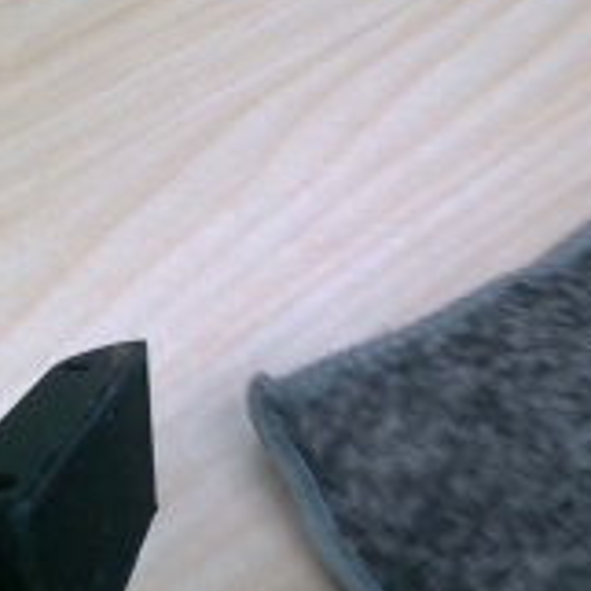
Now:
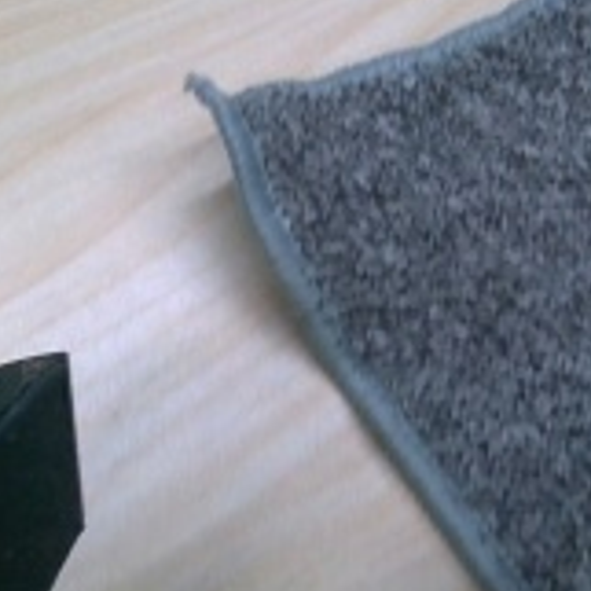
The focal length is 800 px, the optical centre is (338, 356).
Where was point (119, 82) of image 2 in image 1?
out of view
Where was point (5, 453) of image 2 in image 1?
on the gripper
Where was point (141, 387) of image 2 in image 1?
hidden
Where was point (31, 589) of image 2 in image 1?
on the gripper
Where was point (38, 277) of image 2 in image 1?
out of view
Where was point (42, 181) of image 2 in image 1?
out of view
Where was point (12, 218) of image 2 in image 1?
out of view
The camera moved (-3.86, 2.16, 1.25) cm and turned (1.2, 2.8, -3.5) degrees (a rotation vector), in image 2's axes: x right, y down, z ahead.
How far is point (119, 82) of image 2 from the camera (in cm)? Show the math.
Same point in image 1: out of view, so can't triangulate
Depth by eye ≈ 16.4 cm
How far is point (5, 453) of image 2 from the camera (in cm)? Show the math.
Same point in image 1: it moves with the camera, so can't triangulate
Depth by eye ≈ 7.7 cm
